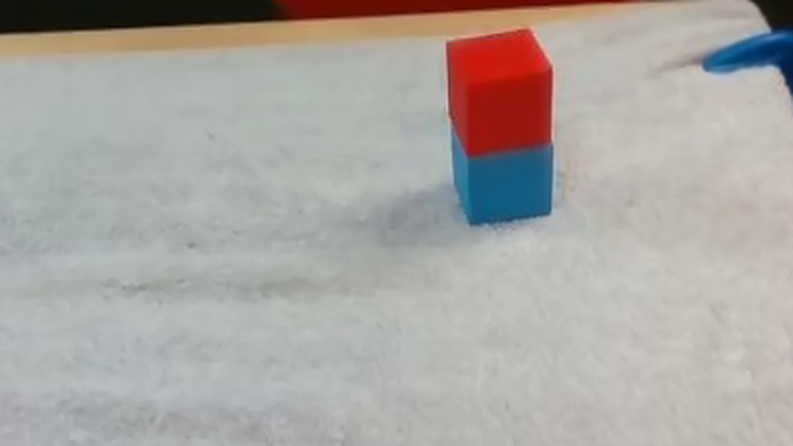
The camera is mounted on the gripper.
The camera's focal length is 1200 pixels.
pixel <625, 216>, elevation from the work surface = 0 millimetres.
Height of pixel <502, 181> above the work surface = 23 millimetres.
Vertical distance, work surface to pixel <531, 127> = 50 millimetres.
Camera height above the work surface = 352 millimetres.
